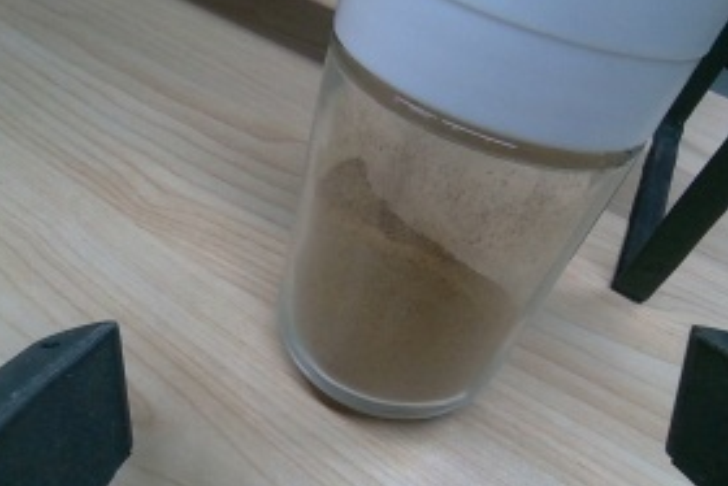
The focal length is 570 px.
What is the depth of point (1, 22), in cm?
15.2
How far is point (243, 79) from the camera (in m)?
0.160
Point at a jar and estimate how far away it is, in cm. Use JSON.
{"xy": [492, 105], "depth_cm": 5.1}
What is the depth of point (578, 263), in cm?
13.5
